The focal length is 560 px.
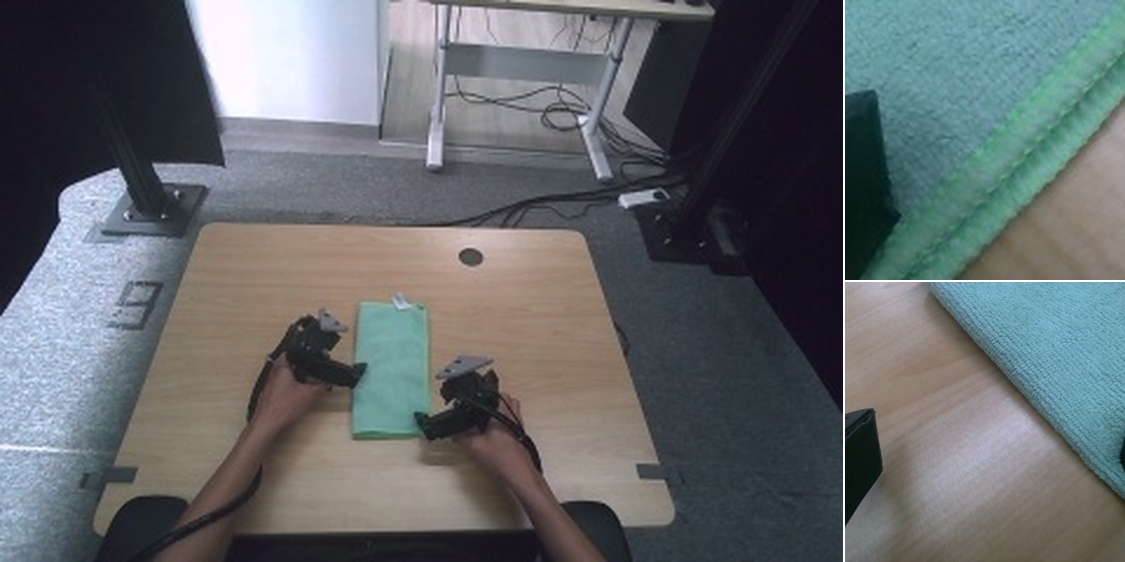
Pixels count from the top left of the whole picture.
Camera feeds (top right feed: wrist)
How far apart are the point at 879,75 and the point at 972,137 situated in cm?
1.9

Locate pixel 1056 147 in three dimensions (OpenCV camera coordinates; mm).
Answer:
(13, 1, 101)

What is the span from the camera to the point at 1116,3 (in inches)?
4.12

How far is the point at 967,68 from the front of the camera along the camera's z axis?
107 mm

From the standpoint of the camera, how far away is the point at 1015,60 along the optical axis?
0.346 feet

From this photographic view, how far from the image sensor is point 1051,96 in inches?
3.97

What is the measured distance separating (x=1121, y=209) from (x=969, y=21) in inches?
1.81

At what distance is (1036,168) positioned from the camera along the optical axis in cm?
10.1

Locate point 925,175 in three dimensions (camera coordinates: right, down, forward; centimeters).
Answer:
(-1.0, 0.6, 10.2)

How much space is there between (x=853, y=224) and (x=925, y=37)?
0.139 feet

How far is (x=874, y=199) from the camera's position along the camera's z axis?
0.276 feet

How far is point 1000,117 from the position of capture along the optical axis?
0.336 ft

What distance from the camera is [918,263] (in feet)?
0.327

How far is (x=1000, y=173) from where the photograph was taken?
99 millimetres

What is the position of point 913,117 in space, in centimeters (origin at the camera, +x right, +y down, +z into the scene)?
(-1.1, -0.4, 9.7)
